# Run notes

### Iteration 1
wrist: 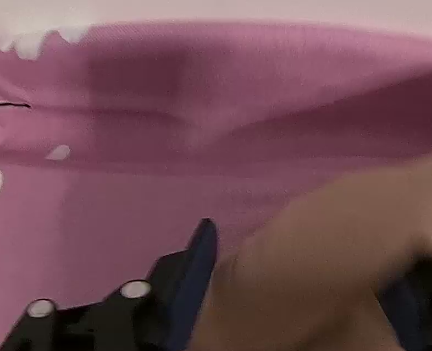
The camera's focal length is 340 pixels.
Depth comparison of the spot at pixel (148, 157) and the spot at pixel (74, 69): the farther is the spot at pixel (148, 157).
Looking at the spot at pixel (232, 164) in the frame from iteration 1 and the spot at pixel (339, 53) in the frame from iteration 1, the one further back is the spot at pixel (232, 164) in the frame from iteration 1.

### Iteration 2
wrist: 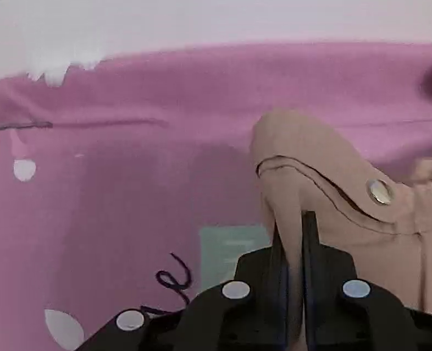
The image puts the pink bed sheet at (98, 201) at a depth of 26 cm.

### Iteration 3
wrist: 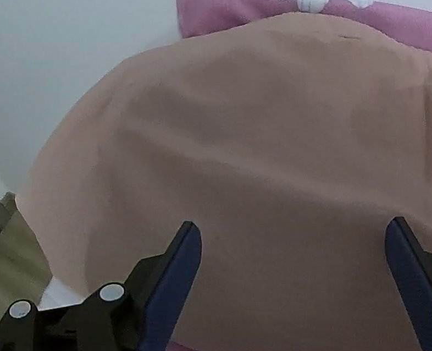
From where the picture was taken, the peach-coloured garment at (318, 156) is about 16 cm away.
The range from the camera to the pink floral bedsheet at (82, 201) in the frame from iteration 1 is 19 cm.
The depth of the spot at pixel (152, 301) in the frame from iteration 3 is 8 cm.
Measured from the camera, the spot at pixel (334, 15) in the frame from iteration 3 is 26 cm away.
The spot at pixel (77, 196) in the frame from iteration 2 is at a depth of 27 cm.
